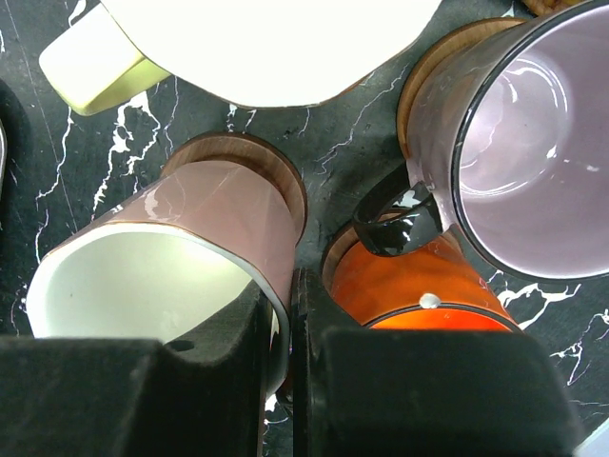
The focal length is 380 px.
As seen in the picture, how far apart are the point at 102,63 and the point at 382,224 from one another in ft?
0.329

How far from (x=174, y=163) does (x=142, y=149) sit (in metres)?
0.024

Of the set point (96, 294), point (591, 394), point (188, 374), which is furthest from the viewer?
point (591, 394)

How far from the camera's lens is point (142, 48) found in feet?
0.268

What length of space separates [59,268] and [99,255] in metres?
0.020

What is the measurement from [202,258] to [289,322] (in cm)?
8.0

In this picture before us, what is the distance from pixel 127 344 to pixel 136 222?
7.5cm

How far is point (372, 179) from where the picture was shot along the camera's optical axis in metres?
0.216

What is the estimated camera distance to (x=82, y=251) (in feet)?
0.375

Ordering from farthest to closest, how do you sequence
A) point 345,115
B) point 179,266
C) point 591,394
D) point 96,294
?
point 591,394 → point 345,115 → point 179,266 → point 96,294

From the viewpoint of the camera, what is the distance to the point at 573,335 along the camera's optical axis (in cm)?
25.8

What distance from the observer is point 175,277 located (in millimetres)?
171

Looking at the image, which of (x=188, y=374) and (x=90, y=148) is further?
(x=90, y=148)

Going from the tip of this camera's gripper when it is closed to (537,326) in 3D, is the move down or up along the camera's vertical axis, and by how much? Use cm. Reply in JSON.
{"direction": "down", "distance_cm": 4.8}

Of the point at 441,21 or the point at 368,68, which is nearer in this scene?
the point at 368,68

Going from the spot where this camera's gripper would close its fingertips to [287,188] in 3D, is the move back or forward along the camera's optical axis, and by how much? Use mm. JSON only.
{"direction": "forward", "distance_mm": 63}

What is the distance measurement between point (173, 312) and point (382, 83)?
0.152m

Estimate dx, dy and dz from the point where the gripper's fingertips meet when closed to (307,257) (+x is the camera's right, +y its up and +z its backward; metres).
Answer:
(0.010, 0.001, -0.090)

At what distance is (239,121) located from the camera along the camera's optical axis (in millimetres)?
205

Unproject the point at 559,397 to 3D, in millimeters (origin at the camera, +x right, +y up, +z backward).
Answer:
(21, -14, -31)

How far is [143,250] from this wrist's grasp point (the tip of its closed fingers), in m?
0.061

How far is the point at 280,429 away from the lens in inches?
12.23

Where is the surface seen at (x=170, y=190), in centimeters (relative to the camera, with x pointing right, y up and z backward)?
(-4.7, 1.4, -13.1)

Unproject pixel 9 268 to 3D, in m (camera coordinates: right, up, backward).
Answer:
(-0.202, -0.025, -0.253)

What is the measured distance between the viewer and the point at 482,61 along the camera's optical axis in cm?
11.8

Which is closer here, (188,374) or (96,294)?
(188,374)

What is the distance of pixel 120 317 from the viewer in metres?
0.147
